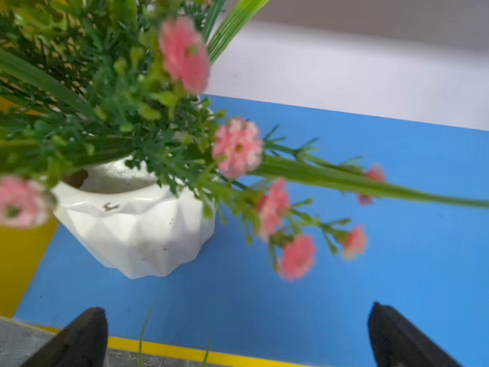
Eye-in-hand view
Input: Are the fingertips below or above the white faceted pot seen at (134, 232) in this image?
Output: Below
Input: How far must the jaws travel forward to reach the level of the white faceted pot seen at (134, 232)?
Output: Approx. 3.9 cm
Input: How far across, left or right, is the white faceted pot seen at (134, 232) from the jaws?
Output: Left 4.6 cm
